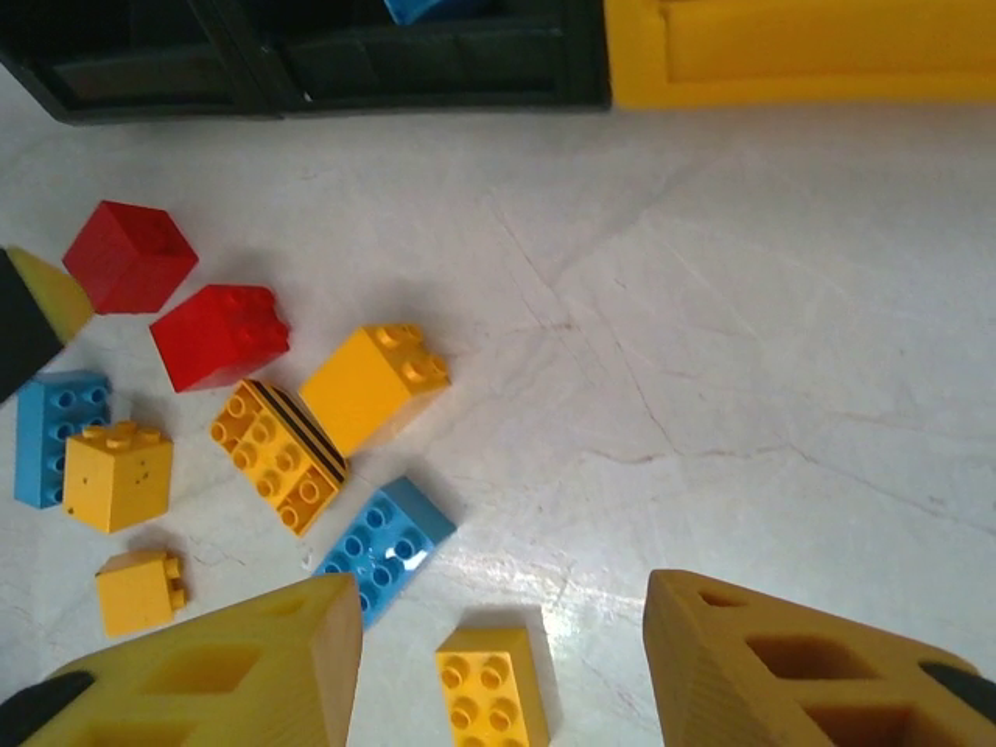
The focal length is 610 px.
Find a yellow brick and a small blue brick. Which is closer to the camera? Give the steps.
Yellow brick: at (382, 377), depth ~ 21.3 cm
Small blue brick: at (56, 403), depth ~ 28.6 cm
Compare the depths: 21.3 < 28.6
Closer: yellow brick
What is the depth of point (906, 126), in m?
0.175
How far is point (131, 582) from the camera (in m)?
0.288
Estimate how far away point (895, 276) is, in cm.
18.0
